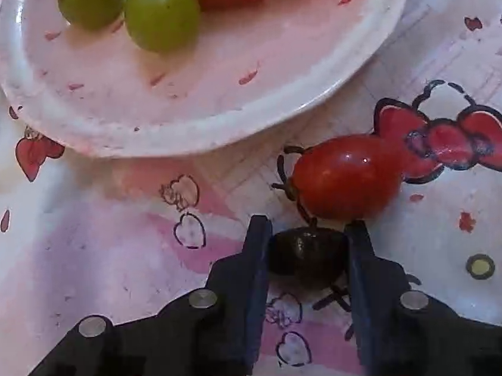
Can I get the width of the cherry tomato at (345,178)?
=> It's about 3.6 centimetres across.
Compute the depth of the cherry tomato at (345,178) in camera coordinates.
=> Roughly 11.0 centimetres from the viewpoint.
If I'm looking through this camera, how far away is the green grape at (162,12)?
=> Roughly 12.6 centimetres.
